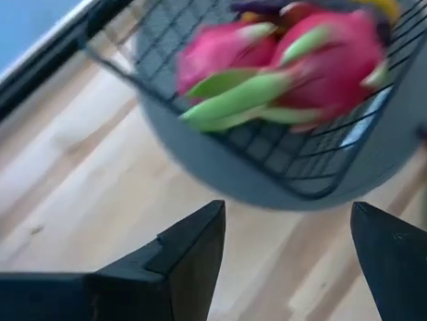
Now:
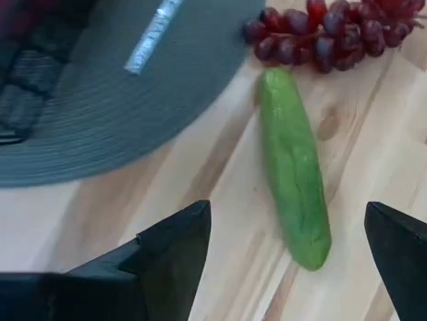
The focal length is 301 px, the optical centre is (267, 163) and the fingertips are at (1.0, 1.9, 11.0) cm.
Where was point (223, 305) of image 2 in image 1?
out of view
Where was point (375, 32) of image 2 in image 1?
out of view
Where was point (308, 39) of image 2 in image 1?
out of view
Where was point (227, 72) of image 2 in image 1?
[405, 155]
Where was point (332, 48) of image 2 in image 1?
out of view
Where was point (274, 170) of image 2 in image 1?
out of view
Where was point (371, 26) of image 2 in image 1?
out of view
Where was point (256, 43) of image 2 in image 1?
out of view
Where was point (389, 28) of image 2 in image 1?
out of view
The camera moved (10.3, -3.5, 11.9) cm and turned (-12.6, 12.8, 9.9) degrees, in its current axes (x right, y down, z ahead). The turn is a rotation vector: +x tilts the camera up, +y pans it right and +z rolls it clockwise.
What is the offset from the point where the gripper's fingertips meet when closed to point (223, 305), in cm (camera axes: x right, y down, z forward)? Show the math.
In image 1: out of view, so can't triangulate
Estimated depth ≈ 24.1 cm
Right of the camera ≈ -3.6 cm
Down from the camera ≈ 11.5 cm
Offset = (right, down, depth) − fingertips = (-3.6, 11.5, 24.1) − (1.0, 1.9, 11.0) = (-4.6, 9.6, 13.1) cm
Between the fingers? no
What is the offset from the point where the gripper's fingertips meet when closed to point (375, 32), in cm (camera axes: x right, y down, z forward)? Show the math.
In image 1: out of view, so can't triangulate
Estimated depth ≈ 23.8 cm
Right of the camera ≈ 8.7 cm
Down from the camera ≈ -10.5 cm
Offset = (right, down, depth) − fingertips = (8.7, -10.5, 23.8) − (1.0, 1.9, 11.0) = (7.7, -12.4, 12.8) cm
Between the fingers? no
